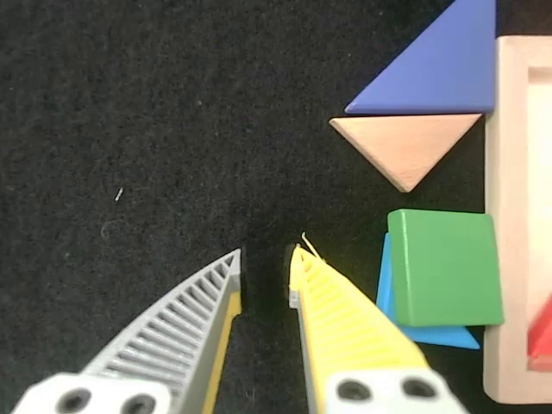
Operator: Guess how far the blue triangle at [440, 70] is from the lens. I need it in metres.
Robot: 0.128 metres.
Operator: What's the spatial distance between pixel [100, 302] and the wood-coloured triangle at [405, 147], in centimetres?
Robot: Around 11.4 centimetres.
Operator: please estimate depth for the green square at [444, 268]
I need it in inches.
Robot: 4.8 inches or so.
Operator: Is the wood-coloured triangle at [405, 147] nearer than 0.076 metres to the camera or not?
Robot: no
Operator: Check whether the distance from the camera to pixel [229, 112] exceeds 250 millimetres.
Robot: no
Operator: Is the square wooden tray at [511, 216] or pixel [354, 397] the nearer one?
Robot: The closer one is pixel [354, 397].
